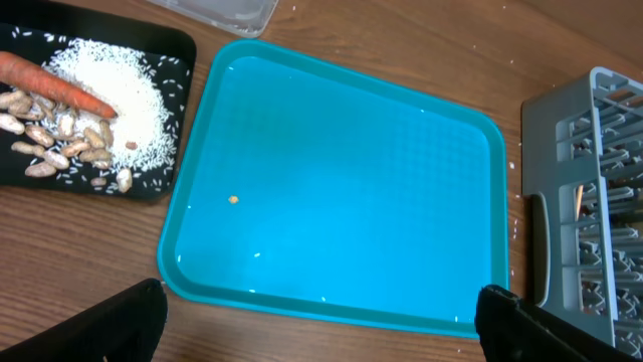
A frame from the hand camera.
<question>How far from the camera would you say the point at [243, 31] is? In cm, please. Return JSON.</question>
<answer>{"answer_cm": 40.0}</answer>
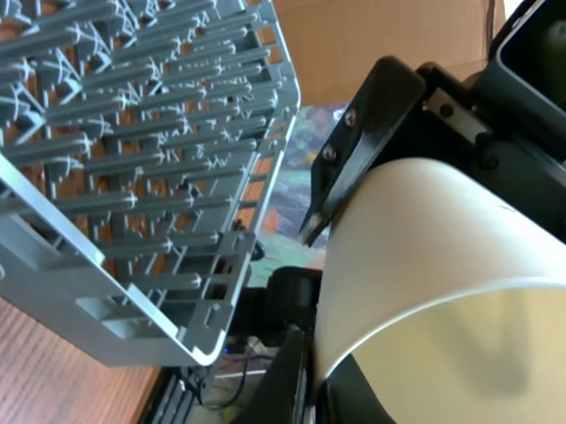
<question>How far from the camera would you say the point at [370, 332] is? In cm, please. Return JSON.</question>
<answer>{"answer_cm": 7.1}</answer>
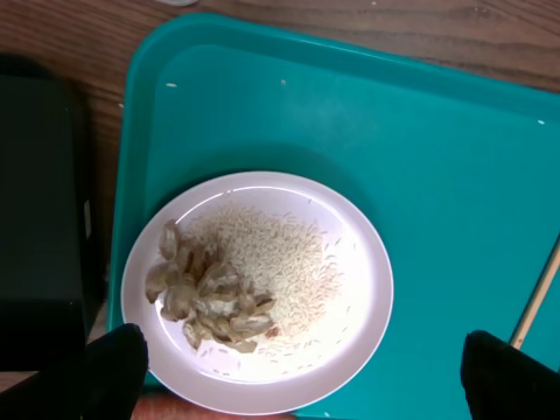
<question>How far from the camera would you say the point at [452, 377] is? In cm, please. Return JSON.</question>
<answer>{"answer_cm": 31.3}</answer>
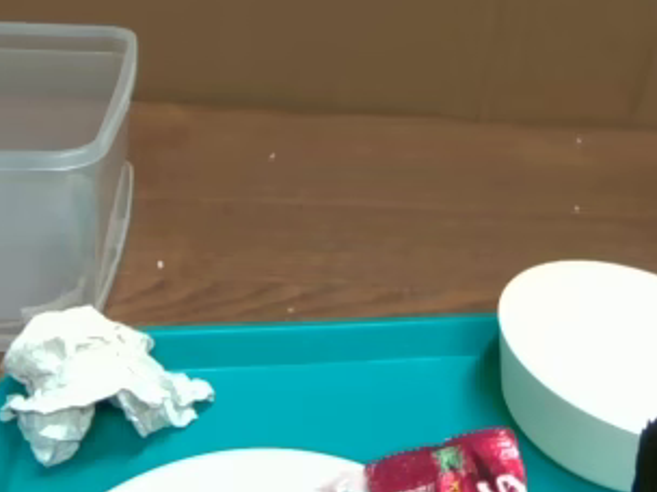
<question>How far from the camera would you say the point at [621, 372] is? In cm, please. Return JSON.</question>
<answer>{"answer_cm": 35.8}</answer>
